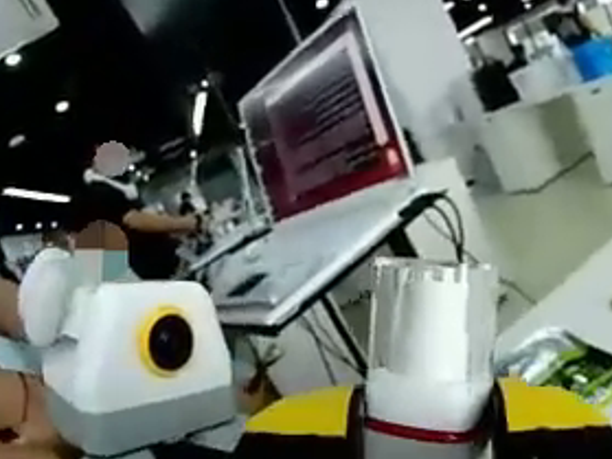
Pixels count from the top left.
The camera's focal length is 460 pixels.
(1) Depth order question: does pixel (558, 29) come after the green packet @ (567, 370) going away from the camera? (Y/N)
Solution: Y
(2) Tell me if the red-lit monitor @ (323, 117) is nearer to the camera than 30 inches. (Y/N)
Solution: Y
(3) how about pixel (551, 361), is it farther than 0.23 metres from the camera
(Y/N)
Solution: Y
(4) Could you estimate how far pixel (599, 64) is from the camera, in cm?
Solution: 246.9 centimetres
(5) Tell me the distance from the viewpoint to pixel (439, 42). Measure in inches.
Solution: 166.9 inches
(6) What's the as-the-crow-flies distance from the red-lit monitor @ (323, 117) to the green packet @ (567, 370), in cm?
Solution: 43.4 centimetres
